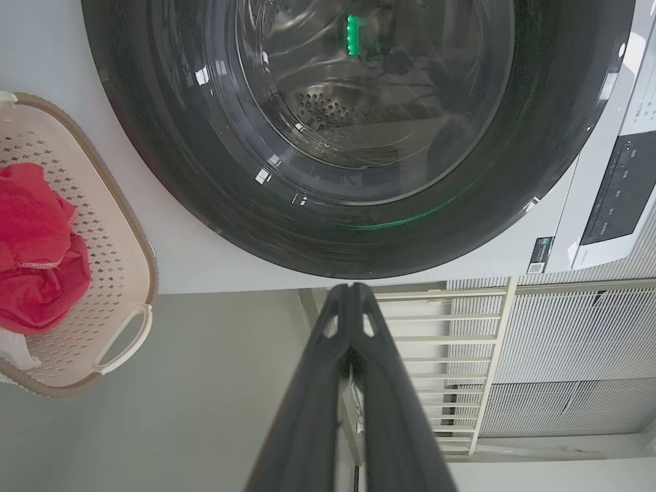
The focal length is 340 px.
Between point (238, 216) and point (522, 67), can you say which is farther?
point (238, 216)

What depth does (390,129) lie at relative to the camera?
37.6 cm

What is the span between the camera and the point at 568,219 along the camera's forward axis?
0.40 metres

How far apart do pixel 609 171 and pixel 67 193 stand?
635 mm

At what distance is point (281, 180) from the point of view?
1.354ft

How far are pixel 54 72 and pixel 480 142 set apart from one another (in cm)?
44.2

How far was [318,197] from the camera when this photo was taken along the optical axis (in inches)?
16.53

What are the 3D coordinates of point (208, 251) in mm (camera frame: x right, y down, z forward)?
(-161, 8, 467)

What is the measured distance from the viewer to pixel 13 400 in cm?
41.6

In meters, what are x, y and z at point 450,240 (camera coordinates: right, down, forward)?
(0.142, -0.005, 0.381)

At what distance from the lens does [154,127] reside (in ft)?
1.09

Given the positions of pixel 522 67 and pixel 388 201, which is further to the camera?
pixel 388 201

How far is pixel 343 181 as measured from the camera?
41.5cm

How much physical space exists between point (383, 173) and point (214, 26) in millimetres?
230

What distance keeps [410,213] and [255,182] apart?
18.4 centimetres

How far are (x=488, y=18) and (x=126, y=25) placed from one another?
0.32m

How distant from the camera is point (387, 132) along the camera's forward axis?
380mm

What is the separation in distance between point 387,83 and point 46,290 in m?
0.43

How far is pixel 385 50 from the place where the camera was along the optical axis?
13.30 inches

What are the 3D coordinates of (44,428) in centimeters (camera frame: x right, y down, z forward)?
(-37.0, 23.9, 45.0)
